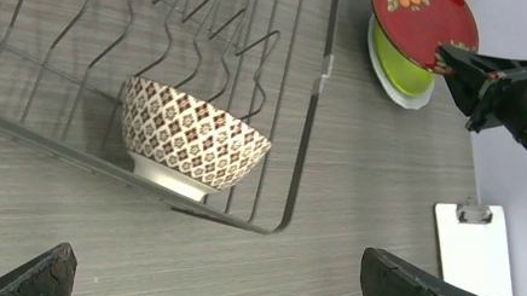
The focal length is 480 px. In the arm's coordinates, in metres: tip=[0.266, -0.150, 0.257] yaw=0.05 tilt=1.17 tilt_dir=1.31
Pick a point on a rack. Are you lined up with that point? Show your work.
Rack: at (47, 15)
Spot straight below the gripper: (28, 276)
Error right in the picture ≈ -0.003 m
Error up in the picture ≈ 0.204 m
Picture right, in the arm's axes = (cos(yaw), sin(yaw)) = (cos(0.05), sin(0.05)) = (0.999, 0.050)
Picture up, in the arm's axes = (-sin(yaw), cos(yaw)) = (-0.050, 0.999)
Move = error right × picture right + error up × picture up = -0.003 × (0.999, 0.050) + 0.204 × (-0.050, 0.999) = (-0.013, 0.204) m
Goal = tip + move = (0.266, -0.150) + (-0.013, 0.204) = (0.253, 0.054) m
Distance to move = √((-0.013)² + 0.204²) = 0.204 m
Lined up (within 0.02 m)? 0.204 ≥ 0.02, so no
